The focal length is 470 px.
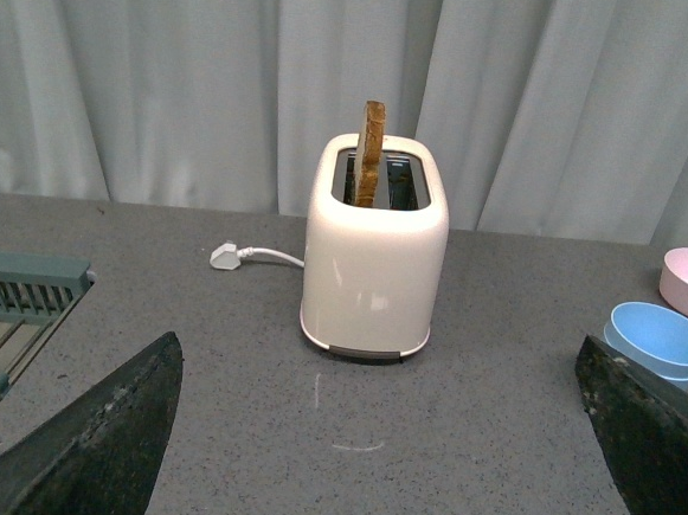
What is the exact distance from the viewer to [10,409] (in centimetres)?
40.6

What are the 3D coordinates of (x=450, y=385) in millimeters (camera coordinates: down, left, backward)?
(126, -105, -467)

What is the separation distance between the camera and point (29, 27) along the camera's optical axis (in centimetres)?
59.4

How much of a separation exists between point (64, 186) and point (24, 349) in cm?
31.0

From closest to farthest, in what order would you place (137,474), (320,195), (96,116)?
(137,474)
(320,195)
(96,116)

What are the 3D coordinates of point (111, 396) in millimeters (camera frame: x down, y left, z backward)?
(23, 38, -75)

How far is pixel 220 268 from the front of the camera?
0.603 m

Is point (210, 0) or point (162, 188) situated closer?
point (210, 0)

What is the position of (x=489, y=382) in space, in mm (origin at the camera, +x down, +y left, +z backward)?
(125, -145, -472)

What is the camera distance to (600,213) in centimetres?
71.0

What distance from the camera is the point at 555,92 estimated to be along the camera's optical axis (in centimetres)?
60.2

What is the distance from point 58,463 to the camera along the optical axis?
0.062 meters

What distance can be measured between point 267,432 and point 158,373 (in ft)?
1.140

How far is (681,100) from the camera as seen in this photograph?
61.4 cm

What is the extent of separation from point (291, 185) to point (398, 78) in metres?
0.214

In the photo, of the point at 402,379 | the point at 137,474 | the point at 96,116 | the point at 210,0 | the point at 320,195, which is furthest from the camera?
the point at 96,116

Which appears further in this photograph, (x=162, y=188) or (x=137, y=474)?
(x=162, y=188)

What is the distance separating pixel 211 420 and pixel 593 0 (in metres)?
0.610

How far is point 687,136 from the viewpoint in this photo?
642 mm

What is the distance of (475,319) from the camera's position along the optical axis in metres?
0.555

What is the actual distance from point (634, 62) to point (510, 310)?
346 mm

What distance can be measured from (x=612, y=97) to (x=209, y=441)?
0.629 meters

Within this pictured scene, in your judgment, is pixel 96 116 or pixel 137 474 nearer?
pixel 137 474
